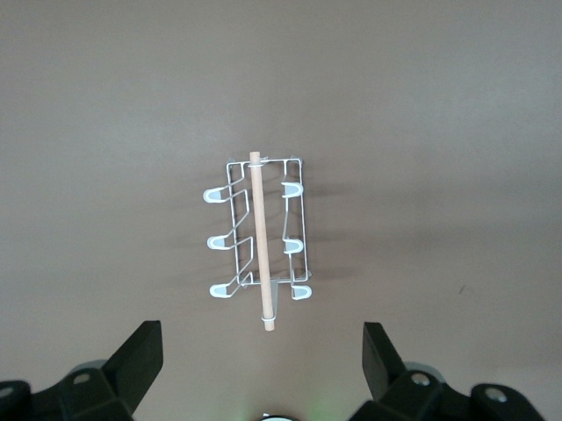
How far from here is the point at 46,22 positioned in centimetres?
58.2

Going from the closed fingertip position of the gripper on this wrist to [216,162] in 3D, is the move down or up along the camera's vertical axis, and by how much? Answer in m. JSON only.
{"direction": "up", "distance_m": 0.156}

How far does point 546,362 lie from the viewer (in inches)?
26.46

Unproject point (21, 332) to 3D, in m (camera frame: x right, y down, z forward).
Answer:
(-0.527, 0.238, 0.678)

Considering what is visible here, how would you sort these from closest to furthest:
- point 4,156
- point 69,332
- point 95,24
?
1. point 95,24
2. point 4,156
3. point 69,332

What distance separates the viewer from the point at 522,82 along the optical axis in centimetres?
58.7

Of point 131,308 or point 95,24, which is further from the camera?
point 131,308

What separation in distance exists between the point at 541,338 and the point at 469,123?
0.45m

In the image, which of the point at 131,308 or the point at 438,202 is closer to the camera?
the point at 438,202

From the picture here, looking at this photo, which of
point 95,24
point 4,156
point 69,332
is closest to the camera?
point 95,24

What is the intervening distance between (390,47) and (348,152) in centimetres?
19.0

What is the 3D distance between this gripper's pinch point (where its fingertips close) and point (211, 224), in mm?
491

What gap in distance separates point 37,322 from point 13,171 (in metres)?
0.30

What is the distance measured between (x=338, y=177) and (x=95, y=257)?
0.49 metres

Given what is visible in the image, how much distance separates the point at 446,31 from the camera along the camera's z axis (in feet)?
1.89

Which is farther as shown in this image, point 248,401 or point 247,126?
point 248,401

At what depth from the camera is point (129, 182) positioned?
0.63m

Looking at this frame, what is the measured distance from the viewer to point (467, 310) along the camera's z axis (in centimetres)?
65.6

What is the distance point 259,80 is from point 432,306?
20.99 inches

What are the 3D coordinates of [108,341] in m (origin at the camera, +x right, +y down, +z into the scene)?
(-0.352, 0.256, 0.678)

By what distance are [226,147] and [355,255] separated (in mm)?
310

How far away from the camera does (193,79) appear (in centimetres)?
59.4

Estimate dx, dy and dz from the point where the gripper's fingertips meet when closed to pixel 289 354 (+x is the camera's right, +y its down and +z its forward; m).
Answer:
(0.021, 0.219, 0.513)

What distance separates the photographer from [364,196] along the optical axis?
2.044ft

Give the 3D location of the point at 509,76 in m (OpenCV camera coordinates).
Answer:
(0.392, -0.239, 0.585)

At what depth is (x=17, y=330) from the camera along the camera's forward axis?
2.220 feet

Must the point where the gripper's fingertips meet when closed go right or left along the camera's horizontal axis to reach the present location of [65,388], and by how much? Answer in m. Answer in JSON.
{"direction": "left", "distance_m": 0.055}
